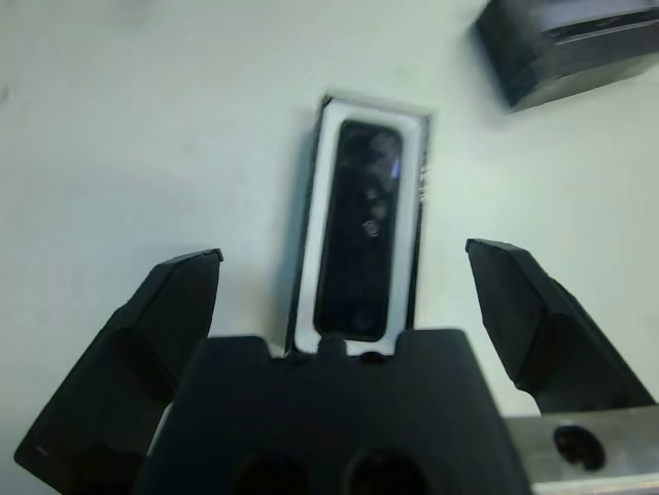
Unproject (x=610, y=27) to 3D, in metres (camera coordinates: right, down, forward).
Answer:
(0.134, -0.117, 0.143)

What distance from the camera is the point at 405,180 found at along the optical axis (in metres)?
0.12

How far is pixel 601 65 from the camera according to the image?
14.0 centimetres

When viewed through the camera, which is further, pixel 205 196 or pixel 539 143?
pixel 539 143

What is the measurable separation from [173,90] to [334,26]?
8.3 cm

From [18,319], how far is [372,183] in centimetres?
15.0

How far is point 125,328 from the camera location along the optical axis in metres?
0.07

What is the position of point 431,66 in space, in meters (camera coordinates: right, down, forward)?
(0.047, -0.102, 0.156)

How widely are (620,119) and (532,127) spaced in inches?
2.42

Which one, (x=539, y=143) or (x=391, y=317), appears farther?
(x=539, y=143)

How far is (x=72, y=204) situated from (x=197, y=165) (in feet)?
0.17

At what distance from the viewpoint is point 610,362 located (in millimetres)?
61

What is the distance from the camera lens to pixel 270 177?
0.14m

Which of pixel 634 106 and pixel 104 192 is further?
pixel 634 106

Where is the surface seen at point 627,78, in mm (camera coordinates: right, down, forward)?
(171, -110, 174)

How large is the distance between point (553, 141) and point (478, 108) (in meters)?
0.05

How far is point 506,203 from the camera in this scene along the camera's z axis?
156 mm

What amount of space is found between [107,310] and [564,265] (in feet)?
0.70

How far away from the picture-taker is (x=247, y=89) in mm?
140

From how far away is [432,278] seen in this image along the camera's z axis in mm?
146

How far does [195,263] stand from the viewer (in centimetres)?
9.7
